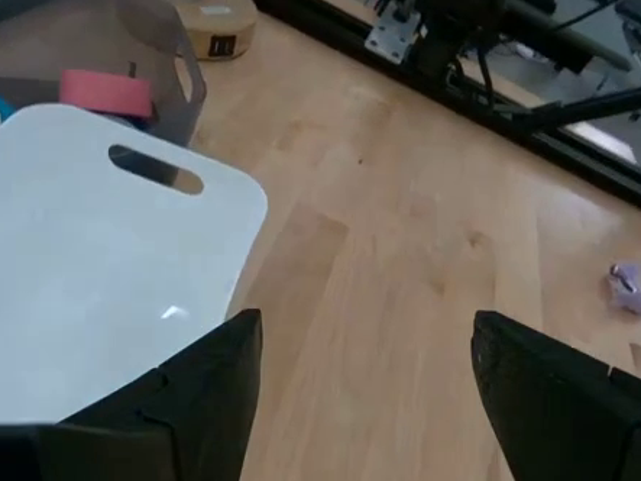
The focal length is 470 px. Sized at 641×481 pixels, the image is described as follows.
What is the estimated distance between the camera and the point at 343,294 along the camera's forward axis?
346 millimetres

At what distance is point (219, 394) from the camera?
75 mm

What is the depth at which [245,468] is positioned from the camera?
24.7cm

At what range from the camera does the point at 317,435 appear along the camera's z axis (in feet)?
0.89

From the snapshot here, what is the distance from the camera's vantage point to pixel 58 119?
253 mm

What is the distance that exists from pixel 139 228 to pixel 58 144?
7.0 cm

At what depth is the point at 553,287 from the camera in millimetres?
439

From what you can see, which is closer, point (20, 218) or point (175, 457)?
point (175, 457)

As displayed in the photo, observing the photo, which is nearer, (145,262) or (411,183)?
(145,262)

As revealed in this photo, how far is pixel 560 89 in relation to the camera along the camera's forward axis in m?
0.87

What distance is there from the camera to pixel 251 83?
47.7cm

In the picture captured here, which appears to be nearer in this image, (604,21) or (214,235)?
(214,235)

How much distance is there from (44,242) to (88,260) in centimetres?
2.8

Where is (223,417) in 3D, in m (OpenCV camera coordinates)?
(-0.016, 0.029, 0.077)

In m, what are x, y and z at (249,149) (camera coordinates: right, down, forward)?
(-0.062, -0.079, 0.411)

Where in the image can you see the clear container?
[167,100]

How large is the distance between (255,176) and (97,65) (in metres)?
0.16

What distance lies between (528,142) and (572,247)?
167 millimetres
